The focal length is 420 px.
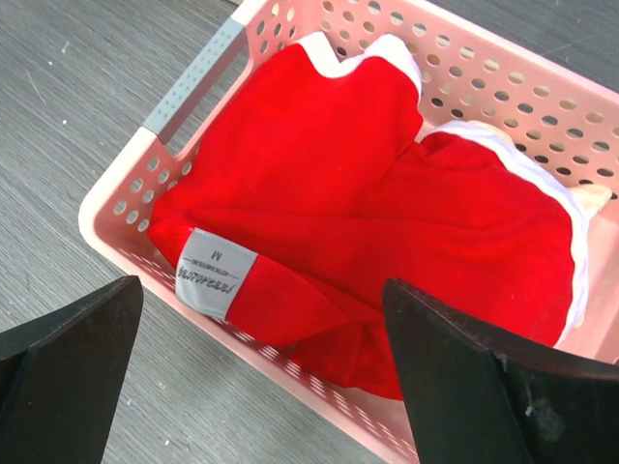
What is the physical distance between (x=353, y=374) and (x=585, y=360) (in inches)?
6.56

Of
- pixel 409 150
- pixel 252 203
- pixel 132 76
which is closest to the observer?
pixel 252 203

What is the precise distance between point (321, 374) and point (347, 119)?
0.142 m

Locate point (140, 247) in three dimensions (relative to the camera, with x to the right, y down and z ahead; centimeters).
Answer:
(-9.6, 0.9, 23.0)

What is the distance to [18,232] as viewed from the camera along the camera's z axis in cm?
27.7

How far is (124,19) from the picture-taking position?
32.5 cm

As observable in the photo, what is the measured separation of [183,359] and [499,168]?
0.705ft

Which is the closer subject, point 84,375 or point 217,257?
point 84,375

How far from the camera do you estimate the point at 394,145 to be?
8.81 inches

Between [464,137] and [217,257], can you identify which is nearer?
[217,257]

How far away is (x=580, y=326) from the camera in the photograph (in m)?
0.274

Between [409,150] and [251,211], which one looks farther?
[409,150]

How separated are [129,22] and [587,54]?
0.352 metres

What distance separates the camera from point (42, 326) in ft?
0.299

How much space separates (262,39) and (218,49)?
40 mm

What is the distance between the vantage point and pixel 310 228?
200mm

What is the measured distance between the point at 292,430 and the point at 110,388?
16.4 cm

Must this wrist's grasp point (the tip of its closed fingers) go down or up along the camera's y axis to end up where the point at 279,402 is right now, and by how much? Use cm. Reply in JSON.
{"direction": "down", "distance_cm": 8.6}

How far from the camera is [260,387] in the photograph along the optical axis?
259mm

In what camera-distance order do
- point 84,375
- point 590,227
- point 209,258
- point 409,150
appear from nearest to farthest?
point 84,375, point 209,258, point 409,150, point 590,227

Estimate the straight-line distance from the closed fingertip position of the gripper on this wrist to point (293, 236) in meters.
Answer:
0.053

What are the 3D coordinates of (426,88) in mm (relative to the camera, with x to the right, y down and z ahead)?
(75, -93, 282)

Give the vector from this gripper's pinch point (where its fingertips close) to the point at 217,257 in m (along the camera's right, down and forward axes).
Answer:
(-0.023, -0.008, 0.037)

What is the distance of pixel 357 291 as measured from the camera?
7.87 inches

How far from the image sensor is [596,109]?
0.232 m

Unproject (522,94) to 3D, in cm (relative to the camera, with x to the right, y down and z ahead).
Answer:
(11.9, -7.7, 24.8)

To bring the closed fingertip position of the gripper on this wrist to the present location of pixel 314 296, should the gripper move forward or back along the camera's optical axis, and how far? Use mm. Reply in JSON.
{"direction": "forward", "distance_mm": 44}
